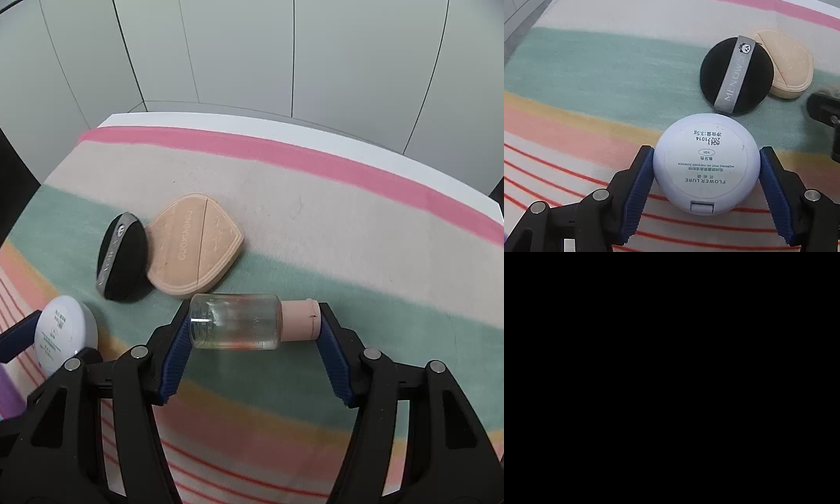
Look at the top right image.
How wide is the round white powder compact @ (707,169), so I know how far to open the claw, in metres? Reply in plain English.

A grasp on the round white powder compact @ (707,169) requires a jaw opening of about 0.055 metres.

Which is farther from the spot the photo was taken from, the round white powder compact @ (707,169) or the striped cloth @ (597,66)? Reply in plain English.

Between the round white powder compact @ (707,169) and the striped cloth @ (597,66), the object deeper in the scene is the striped cloth.

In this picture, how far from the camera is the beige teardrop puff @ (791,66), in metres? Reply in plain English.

In this image, the depth of the beige teardrop puff @ (791,66) is roughly 0.168 metres.

